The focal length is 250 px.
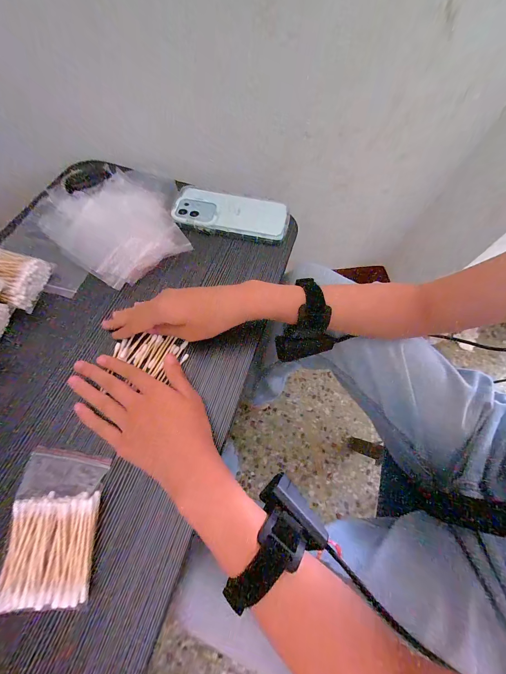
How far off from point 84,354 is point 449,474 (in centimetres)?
46.4

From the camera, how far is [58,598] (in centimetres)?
18.4

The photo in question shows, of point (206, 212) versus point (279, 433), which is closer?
point (206, 212)

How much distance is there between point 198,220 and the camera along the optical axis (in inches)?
14.22

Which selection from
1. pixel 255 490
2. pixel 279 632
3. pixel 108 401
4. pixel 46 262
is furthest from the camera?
pixel 255 490

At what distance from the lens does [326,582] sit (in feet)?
0.680

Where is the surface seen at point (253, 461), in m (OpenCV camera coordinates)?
(0.002, 0.351, 0.683)

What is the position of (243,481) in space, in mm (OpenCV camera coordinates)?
(-24, 393, 660)

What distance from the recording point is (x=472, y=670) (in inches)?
7.80

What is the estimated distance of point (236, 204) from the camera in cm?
37.8

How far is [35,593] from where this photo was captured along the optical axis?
0.606 feet

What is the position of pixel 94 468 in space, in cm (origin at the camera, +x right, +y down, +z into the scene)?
(-14.6, 12.3, 23.0)

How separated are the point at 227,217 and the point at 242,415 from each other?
1.787ft

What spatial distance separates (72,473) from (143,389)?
9.4 cm

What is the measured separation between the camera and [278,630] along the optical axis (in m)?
0.180

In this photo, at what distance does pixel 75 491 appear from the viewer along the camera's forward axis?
0.220 metres

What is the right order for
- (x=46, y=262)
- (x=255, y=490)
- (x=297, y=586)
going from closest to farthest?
(x=297, y=586), (x=46, y=262), (x=255, y=490)

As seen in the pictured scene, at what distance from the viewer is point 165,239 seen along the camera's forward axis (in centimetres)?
33.8

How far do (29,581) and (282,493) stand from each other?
0.210 meters

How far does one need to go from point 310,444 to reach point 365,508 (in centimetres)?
20.6

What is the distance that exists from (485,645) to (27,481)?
0.437 metres

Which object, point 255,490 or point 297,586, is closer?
point 297,586

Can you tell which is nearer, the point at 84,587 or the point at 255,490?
the point at 84,587
